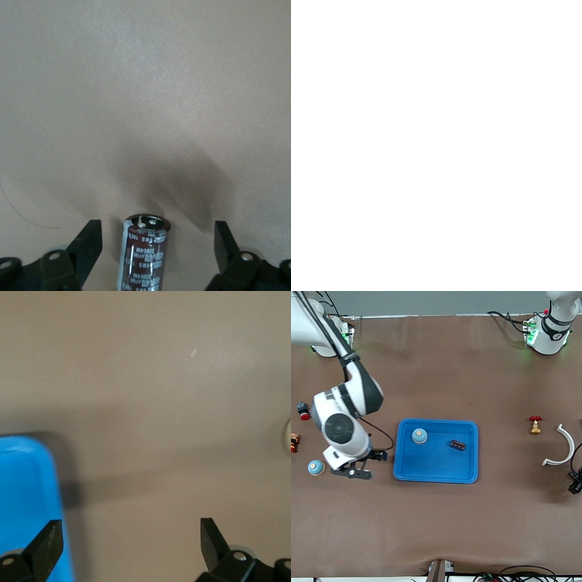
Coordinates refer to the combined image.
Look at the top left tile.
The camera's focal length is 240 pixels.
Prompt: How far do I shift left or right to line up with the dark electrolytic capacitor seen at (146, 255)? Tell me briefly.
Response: Maybe 0.2 in left.

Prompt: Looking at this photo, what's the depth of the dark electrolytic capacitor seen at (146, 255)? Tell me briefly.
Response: 5.6 in, roughly.

